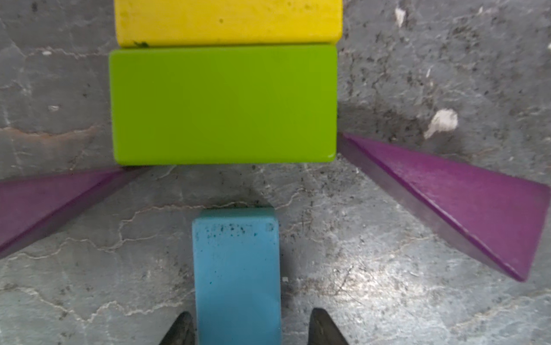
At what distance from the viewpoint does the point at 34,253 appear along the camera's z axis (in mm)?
104

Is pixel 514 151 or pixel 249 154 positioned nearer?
pixel 249 154

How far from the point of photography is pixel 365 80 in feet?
0.348

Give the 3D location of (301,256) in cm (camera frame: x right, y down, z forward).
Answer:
(0.9, 2.9, 11.0)

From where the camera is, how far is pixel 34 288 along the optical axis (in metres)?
0.105

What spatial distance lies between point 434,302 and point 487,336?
0.079 feet

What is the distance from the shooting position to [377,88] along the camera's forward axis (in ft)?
0.350

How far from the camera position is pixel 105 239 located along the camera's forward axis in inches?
4.13

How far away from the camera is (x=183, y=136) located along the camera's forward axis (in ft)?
0.245

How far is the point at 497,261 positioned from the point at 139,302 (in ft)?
0.390

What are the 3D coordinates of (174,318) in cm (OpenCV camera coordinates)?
(-3.9, 5.3, 10.9)

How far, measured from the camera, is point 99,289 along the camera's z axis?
0.349ft

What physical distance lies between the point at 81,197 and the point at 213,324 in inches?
2.13

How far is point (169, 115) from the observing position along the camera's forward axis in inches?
2.91

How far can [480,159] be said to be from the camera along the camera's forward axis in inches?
4.40

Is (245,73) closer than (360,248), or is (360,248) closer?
(245,73)

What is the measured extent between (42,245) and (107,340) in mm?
43

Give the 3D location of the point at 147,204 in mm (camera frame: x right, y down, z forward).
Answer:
(-48, 11, 105)

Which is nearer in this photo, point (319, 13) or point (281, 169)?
point (319, 13)

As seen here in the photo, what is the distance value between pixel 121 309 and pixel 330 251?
83 mm

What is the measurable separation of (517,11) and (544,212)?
0.221ft
